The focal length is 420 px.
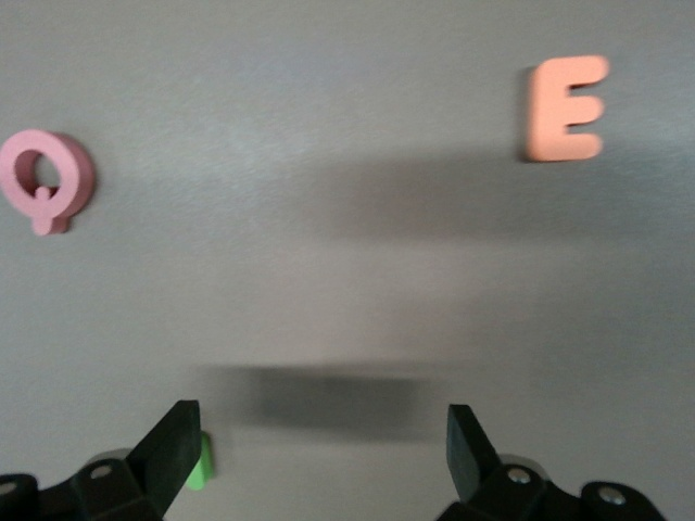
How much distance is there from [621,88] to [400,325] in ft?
0.37

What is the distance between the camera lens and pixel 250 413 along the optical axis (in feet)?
0.58

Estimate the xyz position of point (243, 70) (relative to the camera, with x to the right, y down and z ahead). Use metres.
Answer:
(-0.039, -0.070, 0.151)

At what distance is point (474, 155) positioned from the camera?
5.86 inches

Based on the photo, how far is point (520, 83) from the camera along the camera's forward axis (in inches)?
5.62

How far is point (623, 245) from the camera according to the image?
0.492ft

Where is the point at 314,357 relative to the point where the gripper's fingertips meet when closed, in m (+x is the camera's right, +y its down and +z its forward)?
(-0.004, -0.025, 0.006)

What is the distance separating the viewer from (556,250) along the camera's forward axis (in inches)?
6.01

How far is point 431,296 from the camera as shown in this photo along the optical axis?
16.1cm

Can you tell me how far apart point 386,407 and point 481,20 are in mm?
147

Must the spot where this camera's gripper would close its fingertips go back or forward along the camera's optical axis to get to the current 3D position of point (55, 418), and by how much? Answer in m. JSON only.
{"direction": "forward", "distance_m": 0.025}

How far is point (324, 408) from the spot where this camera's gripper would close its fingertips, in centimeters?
1.1

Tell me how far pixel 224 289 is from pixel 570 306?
133mm

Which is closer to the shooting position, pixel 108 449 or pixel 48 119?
pixel 48 119

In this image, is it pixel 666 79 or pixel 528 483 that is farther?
pixel 666 79

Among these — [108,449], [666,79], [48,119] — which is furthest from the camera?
[108,449]

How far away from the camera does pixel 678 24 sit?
13.5 cm

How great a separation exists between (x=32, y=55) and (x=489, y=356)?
0.21m

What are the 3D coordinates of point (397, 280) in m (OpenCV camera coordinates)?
(0.018, 0.006, 0.161)

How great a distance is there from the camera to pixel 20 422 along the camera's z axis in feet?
0.63

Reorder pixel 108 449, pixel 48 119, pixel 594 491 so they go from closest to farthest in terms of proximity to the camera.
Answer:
1. pixel 594 491
2. pixel 48 119
3. pixel 108 449

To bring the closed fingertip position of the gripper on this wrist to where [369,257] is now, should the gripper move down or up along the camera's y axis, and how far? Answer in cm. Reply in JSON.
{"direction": "up", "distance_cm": 6.5}

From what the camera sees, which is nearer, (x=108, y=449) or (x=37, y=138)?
(x=37, y=138)

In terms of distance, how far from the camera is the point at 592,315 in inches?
6.13

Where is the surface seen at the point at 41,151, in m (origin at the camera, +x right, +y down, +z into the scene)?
(-0.117, -0.043, 0.158)

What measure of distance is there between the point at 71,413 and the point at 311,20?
19.4cm
